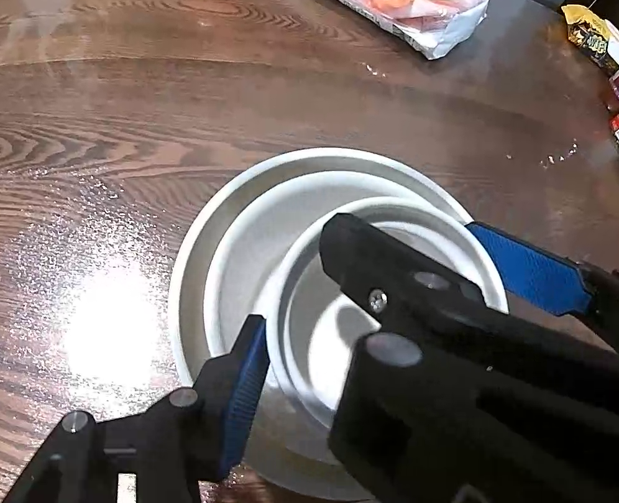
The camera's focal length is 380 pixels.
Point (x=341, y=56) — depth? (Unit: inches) About 10.4 inches.
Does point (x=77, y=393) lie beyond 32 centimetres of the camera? No.
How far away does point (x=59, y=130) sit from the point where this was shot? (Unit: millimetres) About 190 millimetres.
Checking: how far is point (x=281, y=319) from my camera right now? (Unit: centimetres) About 11.1 centimetres.
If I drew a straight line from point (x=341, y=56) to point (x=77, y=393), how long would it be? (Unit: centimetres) About 27.8 centimetres.
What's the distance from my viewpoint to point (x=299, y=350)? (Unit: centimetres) About 11.7 centimetres.
